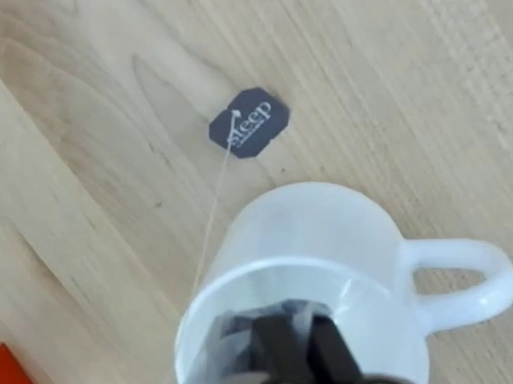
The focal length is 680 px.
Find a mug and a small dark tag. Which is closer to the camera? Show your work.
Mug: at (316, 248), depth ≈ 20.4 cm
Small dark tag: at (242, 134), depth ≈ 27.8 cm
Compare the depths: 20.4 < 27.8
Answer: mug
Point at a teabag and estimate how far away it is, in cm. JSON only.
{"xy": [221, 341], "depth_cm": 20.0}
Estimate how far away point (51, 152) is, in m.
0.301
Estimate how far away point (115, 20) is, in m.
0.271
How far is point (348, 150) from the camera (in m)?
0.270
